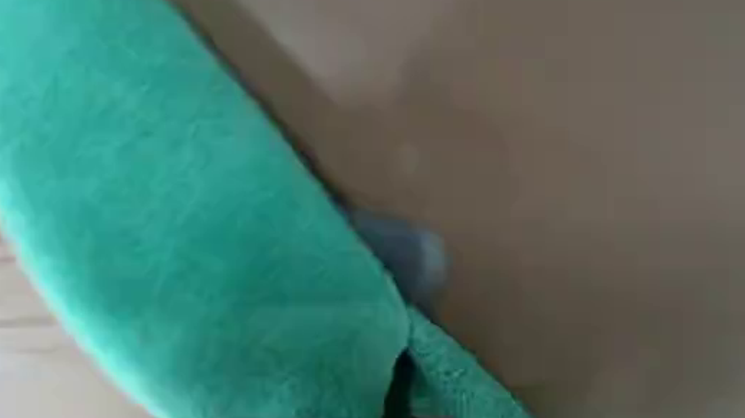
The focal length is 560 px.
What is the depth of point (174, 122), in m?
0.135
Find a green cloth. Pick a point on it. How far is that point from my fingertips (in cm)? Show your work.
Where the fingertips would meet: at (379, 385), depth ≈ 15.6 cm
Green cloth: at (163, 214), depth ≈ 13.5 cm
Ahead = object depth - fingertip depth = 13.5 - 15.6 = -2.1 cm
Right of the fingertips ≈ -5.2 cm
Down from the fingertips ≈ -4.8 cm
Total distance = √(ahead² + right² + down²) = √((-2.1)² + (-5.2)² + (-4.8)²) = 7.4 cm
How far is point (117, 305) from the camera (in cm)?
13.2
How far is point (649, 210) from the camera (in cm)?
15.0
